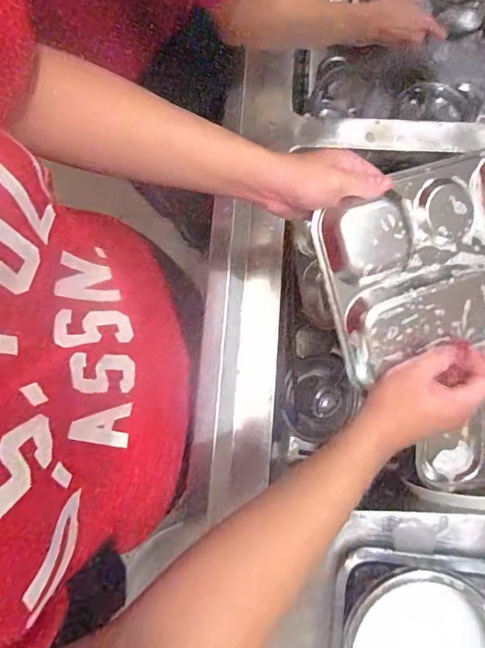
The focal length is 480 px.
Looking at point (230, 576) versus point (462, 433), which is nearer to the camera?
point (230, 576)

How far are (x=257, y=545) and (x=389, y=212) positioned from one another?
308mm

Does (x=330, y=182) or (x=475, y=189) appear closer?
(x=330, y=182)

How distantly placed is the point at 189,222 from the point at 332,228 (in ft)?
0.985

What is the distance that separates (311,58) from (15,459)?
931 mm

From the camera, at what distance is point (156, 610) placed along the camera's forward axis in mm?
382

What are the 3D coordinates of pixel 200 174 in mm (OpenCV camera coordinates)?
(-40, -149, 461)

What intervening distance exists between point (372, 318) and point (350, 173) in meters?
0.146

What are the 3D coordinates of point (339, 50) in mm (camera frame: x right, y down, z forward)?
(203, -585, 914)

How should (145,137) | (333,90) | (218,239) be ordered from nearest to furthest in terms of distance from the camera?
(145,137) < (218,239) < (333,90)

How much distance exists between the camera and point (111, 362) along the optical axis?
35.5 centimetres

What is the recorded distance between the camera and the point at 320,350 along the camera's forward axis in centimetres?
84.8

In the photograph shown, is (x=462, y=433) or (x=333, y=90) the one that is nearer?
(x=462, y=433)

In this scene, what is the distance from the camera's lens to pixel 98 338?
0.351 meters

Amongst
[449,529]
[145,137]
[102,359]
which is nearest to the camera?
[102,359]

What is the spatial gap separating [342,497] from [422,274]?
22.8 centimetres

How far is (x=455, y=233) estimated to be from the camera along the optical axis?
472mm

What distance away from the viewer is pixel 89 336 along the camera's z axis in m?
0.348

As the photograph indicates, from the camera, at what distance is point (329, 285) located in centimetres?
47.7

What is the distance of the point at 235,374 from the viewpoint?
703 millimetres

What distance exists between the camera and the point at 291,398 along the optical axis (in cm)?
84.7

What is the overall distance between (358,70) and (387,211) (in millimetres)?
656

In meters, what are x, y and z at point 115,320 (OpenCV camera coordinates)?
(-0.088, -0.008, 0.370)
